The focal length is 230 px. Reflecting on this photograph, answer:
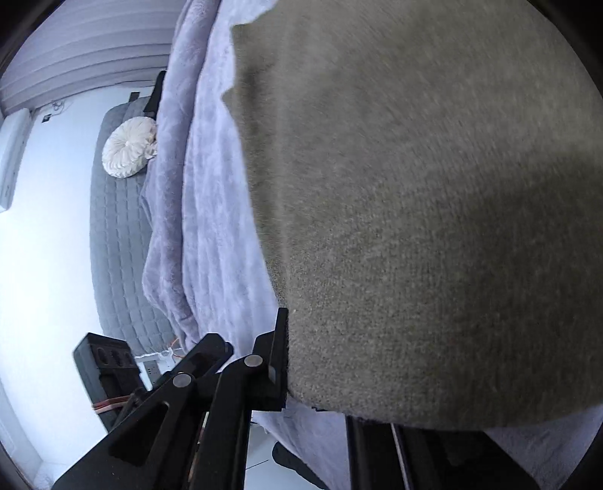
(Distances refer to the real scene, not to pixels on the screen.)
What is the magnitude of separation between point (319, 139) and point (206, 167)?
240mm

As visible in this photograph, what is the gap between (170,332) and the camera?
0.972 metres

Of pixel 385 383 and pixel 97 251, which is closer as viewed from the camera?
pixel 385 383

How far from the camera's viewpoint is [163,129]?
0.358m

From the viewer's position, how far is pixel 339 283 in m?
0.078

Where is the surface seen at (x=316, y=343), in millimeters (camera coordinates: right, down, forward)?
(7, 30, 75)

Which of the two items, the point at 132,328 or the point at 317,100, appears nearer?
the point at 317,100

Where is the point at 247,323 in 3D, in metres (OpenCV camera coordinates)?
(-0.048, 0.067, 0.224)

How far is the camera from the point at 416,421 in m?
0.044

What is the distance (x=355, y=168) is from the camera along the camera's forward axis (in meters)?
0.079

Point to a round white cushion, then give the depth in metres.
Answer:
[127,147], 0.873 metres

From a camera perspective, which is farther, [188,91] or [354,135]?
[188,91]

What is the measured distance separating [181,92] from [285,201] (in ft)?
1.361

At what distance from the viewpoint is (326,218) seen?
0.090 m

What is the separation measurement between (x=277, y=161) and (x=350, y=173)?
0.054m

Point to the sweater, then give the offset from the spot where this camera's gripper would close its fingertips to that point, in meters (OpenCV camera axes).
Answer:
[414, 188], offset (0.034, -0.057, -0.070)

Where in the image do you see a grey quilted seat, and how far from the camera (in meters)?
[116, 245], 0.918 meters

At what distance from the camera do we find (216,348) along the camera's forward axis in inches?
4.65

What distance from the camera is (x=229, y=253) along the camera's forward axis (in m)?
0.245

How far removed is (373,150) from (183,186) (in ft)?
1.374

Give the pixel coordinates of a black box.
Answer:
(105,357)
